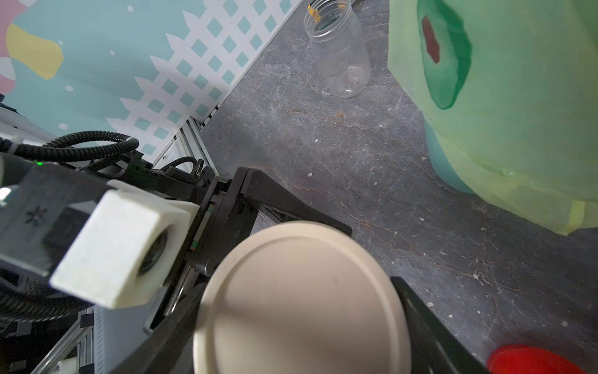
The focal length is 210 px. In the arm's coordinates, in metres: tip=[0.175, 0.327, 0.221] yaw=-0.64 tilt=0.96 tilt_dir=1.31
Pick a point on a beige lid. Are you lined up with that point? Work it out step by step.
Beige lid: at (302, 308)
Where the gripper would land if lowered vertically: (295, 300)
Gap right in the image ~ 0.011 m
Gap up in the image ~ 0.000 m
Image right, in the arm's axes = (cos(yaw), sin(yaw)) = (cos(-0.64), sin(-0.64)) = (0.802, -0.597)
Image up, in the arm's axes = (-sin(yaw), cos(yaw)) = (0.597, 0.802)
Move = gap right * image right + gap up * image up = 0.011 * (0.802, -0.597) + 0.000 * (0.597, 0.802) = (0.009, -0.007) m
Goal = tip + move = (0.175, 0.327) + (0.009, -0.007) = (0.184, 0.320) m
Distance to move = sqrt(0.009**2 + (-0.007)**2) = 0.011 m
Lined up (within 0.02 m)? 0.011 < 0.02, so yes
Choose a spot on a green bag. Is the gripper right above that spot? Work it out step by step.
Green bag: at (495, 65)
Where the gripper would land if lowered vertically: (295, 300)
Gap right in the image ~ 0.089 m
Gap up in the image ~ 0.078 m
Image right, in the arm's axes = (cos(yaw), sin(yaw)) = (cos(-0.64), sin(-0.64)) = (0.802, -0.597)
Image up, in the arm's axes = (-sin(yaw), cos(yaw)) = (0.597, 0.802)
Move = gap right * image right + gap up * image up = 0.089 * (0.802, -0.597) + 0.078 * (0.597, 0.802) = (0.118, 0.009) m
Goal = tip + move = (0.175, 0.327) + (0.118, 0.009) = (0.293, 0.336) m
Distance to move = sqrt(0.118**2 + 0.009**2) = 0.118 m
Lined up (within 0.02 m)? 0.118 >= 0.02, so no
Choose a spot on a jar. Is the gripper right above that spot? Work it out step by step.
Jar: at (331, 22)
Where the gripper would land if lowered vertically: (295, 300)
Gap right in the image ~ 0.007 m
Gap up in the image ~ 0.304 m
Image right, in the arm's axes = (cos(yaw), sin(yaw)) = (cos(-0.64), sin(-0.64)) = (0.802, -0.597)
Image up, in the arm's axes = (-sin(yaw), cos(yaw)) = (0.597, 0.802)
Move = gap right * image right + gap up * image up = 0.007 * (0.802, -0.597) + 0.304 * (0.597, 0.802) = (0.187, 0.240) m
Goal = tip + move = (0.175, 0.327) + (0.187, 0.240) = (0.362, 0.567) m
Distance to move = sqrt(0.187**2 + 0.240**2) = 0.304 m
Lined up (within 0.02 m)? 0.304 >= 0.02, so no
